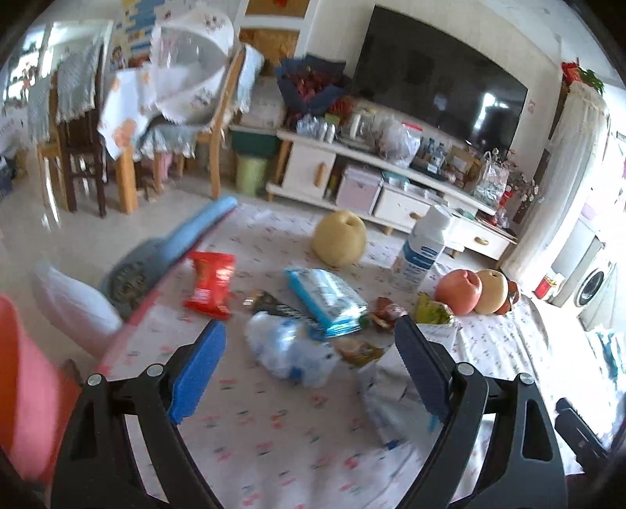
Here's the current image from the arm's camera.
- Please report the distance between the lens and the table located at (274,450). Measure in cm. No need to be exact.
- roughly 15 centimetres
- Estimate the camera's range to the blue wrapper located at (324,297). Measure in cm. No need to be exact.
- roughly 26 centimetres
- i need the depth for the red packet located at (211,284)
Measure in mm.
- roughly 242 millimetres
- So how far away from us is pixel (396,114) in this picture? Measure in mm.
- roughly 1244 millimetres
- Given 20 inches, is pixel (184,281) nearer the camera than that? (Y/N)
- Y
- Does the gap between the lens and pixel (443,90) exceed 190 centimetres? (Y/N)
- N
